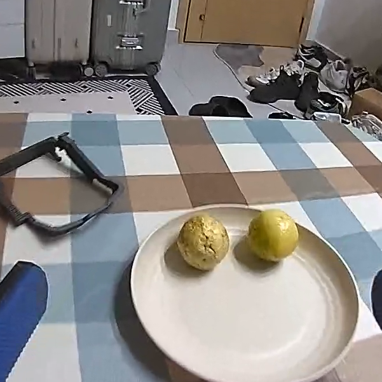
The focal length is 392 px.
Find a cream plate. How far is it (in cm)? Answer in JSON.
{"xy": [258, 339], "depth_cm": 29.7}
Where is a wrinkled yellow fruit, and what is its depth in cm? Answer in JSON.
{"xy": [202, 241], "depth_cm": 32.7}
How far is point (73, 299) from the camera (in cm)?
30.1
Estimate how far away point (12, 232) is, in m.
0.348
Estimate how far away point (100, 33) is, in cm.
167.3
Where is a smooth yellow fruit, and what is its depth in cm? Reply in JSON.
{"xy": [272, 235], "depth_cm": 34.8}
